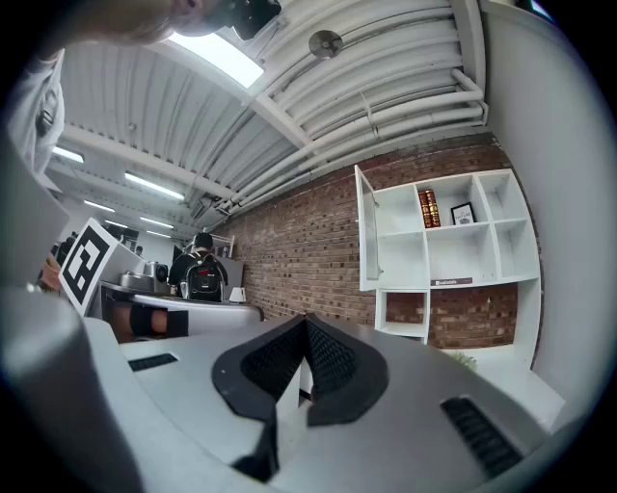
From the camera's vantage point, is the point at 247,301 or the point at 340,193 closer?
the point at 340,193

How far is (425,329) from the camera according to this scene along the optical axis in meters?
0.606

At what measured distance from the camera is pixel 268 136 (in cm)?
154.4

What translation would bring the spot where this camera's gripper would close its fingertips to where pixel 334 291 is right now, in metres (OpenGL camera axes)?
(0.236, -0.385, -1.201)

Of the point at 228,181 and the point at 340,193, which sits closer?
the point at 340,193

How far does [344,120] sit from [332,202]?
0.933 meters

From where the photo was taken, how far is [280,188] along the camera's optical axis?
1936 millimetres

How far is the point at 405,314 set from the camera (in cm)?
91.0

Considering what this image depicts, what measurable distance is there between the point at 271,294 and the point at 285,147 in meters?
1.950

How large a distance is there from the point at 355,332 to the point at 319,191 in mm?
1770

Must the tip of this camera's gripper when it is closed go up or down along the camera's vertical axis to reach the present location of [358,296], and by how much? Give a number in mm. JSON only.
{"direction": "down", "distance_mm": 388}

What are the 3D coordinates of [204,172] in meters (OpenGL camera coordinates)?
(-1.880, 1.287, -2.139)

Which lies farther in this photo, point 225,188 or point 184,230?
point 184,230

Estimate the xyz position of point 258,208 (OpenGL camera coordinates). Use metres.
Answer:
(-0.910, 0.645, -2.506)

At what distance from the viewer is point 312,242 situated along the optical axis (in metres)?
1.588

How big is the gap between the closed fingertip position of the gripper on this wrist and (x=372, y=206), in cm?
89.0

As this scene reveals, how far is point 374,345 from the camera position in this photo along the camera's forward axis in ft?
0.199

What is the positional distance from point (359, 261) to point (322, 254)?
38.9cm

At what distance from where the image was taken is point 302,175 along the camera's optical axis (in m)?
1.703

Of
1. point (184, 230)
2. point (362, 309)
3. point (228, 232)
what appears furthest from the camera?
point (184, 230)

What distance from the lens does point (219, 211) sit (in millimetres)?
2866

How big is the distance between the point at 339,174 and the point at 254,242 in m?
1.674

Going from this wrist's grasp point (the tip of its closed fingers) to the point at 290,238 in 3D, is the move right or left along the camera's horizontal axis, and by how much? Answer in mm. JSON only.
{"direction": "left", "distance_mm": 228}

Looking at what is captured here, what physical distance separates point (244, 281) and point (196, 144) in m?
2.270

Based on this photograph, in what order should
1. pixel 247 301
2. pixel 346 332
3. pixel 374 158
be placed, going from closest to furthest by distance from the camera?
pixel 346 332
pixel 374 158
pixel 247 301

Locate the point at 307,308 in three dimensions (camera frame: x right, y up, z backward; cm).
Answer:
(-2.5, -67.2, -144.3)

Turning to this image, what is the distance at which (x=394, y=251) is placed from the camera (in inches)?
35.82
